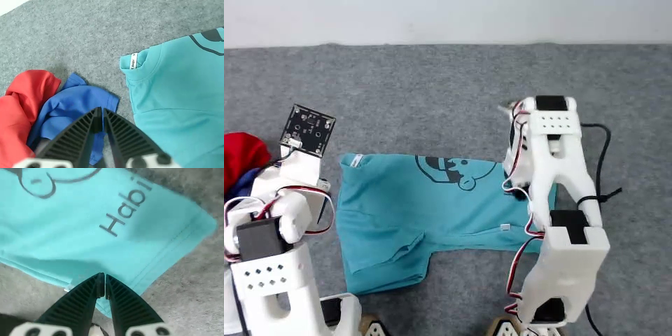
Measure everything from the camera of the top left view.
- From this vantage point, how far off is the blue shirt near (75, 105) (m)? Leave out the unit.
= 0.270
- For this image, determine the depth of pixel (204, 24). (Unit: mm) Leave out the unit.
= 265
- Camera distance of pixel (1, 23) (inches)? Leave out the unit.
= 17.0
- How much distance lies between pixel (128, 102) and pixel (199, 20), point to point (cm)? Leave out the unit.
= 18.0
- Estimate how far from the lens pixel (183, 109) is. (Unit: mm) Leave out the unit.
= 241
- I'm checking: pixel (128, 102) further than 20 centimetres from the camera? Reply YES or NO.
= YES
